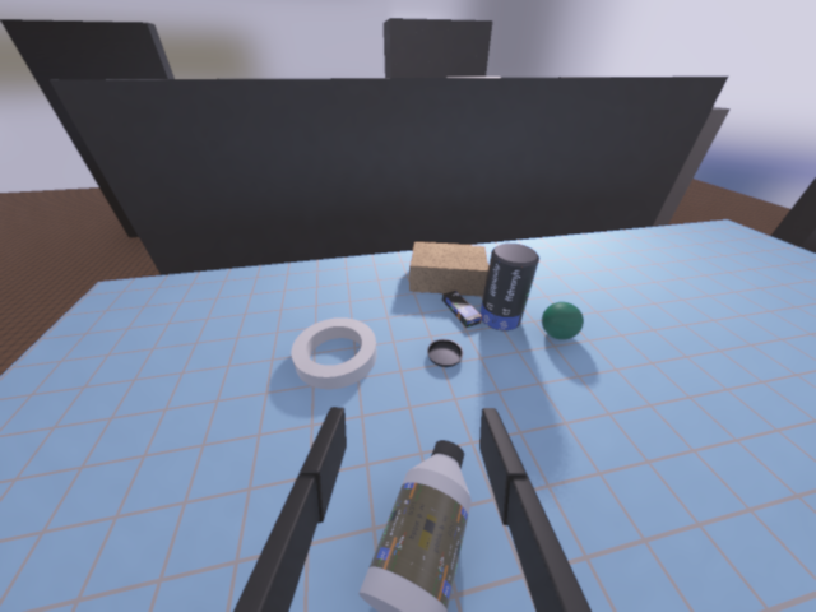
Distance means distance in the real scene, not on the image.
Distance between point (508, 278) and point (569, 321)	10.7 cm
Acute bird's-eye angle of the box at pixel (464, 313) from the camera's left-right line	66°
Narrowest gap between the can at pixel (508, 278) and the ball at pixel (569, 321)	2.6 cm
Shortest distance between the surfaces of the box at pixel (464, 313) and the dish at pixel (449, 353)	4.6 cm
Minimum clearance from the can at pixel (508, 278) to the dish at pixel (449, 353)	7.0 cm
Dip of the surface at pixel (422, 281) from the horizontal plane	90°
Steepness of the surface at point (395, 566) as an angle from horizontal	18°
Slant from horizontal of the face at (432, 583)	34°
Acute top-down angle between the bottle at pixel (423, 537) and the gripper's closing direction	69°
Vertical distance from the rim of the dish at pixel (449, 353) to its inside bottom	0.8 cm
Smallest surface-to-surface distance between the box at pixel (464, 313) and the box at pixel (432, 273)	0.7 cm
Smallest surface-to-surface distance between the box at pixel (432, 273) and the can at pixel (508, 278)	2.9 cm
